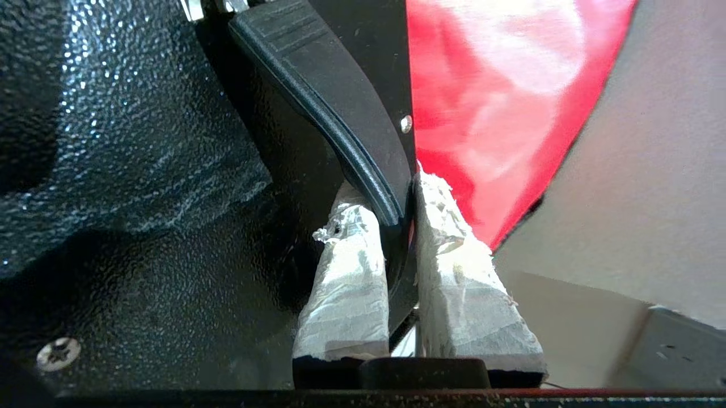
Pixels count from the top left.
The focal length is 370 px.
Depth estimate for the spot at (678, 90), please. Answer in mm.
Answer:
255 mm
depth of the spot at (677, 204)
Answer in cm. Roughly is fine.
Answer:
29 cm
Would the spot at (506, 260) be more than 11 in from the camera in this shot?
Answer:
Yes
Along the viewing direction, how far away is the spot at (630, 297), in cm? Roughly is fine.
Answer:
34 cm
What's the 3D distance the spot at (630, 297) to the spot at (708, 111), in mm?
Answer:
180 mm
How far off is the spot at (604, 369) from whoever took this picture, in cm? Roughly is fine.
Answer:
40 cm
